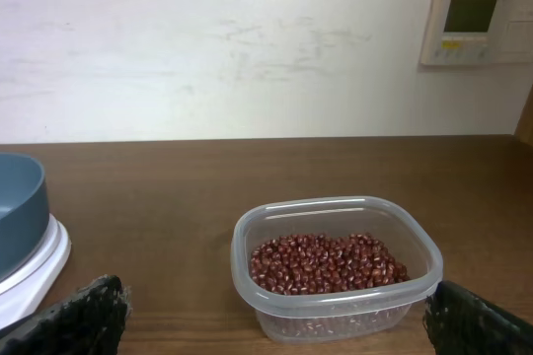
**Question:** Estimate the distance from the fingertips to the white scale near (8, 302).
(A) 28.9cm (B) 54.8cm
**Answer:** (A)

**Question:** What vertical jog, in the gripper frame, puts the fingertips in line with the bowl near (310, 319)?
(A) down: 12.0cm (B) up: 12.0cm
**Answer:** (A)

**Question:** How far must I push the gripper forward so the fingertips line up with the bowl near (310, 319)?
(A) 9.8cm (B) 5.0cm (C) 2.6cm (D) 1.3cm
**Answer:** (A)

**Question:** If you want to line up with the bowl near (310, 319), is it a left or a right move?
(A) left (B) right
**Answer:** (B)

